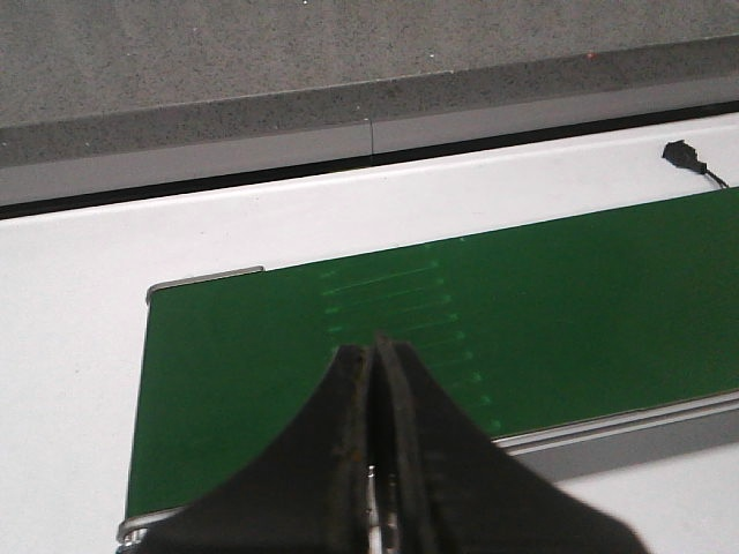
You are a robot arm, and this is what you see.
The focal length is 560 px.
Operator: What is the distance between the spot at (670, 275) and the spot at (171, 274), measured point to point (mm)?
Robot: The spot at (670, 275) and the spot at (171, 274) are 379 mm apart.
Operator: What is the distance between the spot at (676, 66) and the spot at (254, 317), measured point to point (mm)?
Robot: The spot at (676, 66) and the spot at (254, 317) are 460 mm apart.
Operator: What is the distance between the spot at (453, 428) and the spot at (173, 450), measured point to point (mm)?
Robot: The spot at (453, 428) and the spot at (173, 450) are 262 mm apart.
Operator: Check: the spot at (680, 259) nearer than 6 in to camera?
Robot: no
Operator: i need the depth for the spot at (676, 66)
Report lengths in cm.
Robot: The z-distance from the camera to the spot at (676, 66) is 54.0 cm.
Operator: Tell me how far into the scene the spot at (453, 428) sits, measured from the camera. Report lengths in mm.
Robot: The distance between the lens and the spot at (453, 428) is 81 mm.
